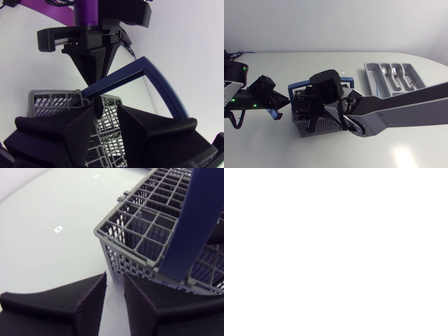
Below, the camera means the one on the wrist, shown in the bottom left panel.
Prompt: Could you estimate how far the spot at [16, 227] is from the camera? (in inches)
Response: Maybe 12.8 in.

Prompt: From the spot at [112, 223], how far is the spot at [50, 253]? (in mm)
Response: Close to 184 mm.

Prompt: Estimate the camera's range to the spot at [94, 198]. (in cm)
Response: 34.4 cm.

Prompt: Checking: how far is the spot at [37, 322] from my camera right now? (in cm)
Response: Depth: 4.2 cm.

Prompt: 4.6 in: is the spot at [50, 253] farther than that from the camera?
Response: Yep

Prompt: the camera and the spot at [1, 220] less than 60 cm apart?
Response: Yep

